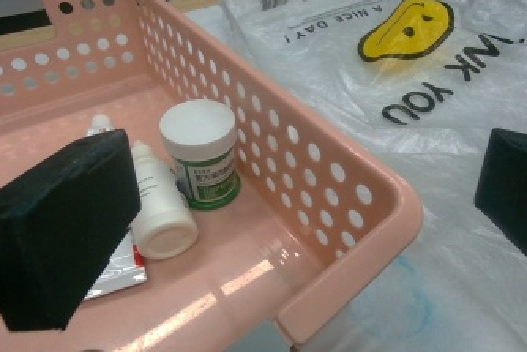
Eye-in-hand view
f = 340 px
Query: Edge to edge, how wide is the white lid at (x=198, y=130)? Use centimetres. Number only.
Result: 3.9
